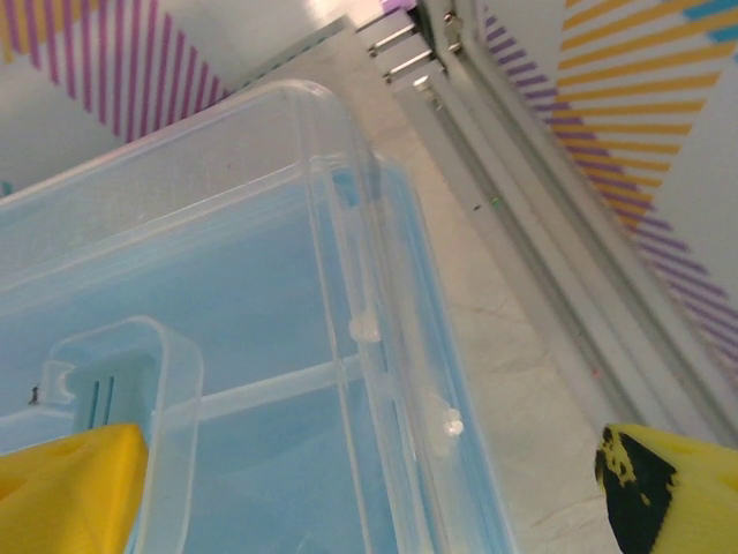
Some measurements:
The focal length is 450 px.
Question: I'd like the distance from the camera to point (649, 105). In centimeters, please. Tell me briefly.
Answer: About 18.8 cm from the camera.

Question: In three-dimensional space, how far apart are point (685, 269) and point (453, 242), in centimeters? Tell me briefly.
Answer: Just about 10.8 cm.

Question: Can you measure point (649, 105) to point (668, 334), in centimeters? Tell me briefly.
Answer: approx 9.9 cm

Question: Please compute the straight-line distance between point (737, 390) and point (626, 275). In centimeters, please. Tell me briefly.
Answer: Somewhere around 6.3 cm.

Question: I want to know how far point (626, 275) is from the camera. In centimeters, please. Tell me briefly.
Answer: Roughly 21.3 cm.

